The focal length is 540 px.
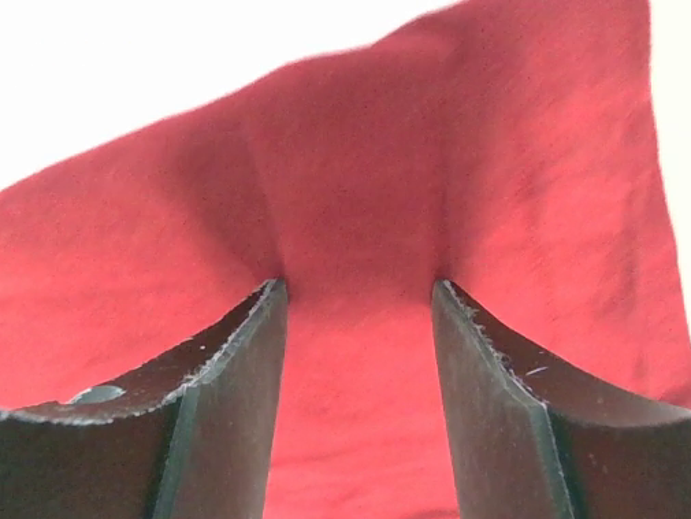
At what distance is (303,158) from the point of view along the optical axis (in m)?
0.14

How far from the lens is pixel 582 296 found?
0.16 meters

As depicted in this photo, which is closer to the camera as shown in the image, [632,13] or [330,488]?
[632,13]

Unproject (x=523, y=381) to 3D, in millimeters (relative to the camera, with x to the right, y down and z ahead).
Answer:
(28, 19, 83)

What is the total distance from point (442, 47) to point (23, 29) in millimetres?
100

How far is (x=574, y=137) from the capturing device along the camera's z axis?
137 mm

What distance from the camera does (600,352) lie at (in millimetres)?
175

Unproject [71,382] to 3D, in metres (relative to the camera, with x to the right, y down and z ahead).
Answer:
(-0.091, 0.041, 0.177)

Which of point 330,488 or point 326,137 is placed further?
point 330,488

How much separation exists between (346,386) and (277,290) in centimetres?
5.4

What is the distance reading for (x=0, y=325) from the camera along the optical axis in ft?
0.55

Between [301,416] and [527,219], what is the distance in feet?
0.34

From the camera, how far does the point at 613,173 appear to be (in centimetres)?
14.4

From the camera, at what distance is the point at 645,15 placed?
0.12 m

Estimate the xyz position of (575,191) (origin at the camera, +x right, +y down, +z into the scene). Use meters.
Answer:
(0.063, -0.019, 0.145)

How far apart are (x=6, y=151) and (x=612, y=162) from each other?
0.539ft

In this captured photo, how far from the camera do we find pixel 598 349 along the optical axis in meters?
0.17

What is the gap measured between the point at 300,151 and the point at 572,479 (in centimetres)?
9.9

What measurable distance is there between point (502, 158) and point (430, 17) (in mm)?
40

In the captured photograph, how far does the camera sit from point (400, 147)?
134 mm

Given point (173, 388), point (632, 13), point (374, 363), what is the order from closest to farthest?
point (173, 388) < point (632, 13) < point (374, 363)

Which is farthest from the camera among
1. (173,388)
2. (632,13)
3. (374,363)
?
(374,363)
